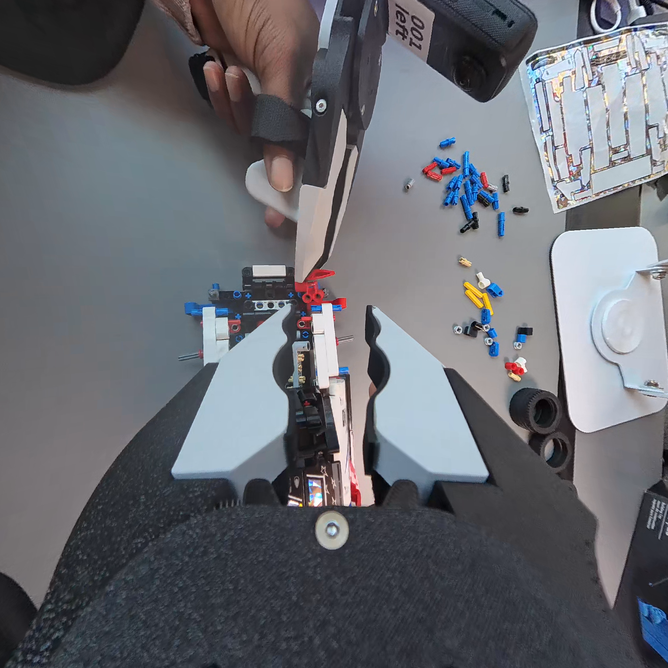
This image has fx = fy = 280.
camera range to the surface at 49,25 - 184 mm
camera depth of the surface at 128,107 - 208 mm
spatial distance the surface at 128,107 to the surface at 49,25 - 54 mm
the surface at 98,134 camera depth - 203 mm
Euclidean distance the surface at 135,23 to the surface at 24,186 - 144 mm
straight-line distance the surface at 87,259 to the surface at 98,134 - 91 mm
camera range to the surface at 24,186 - 192 mm
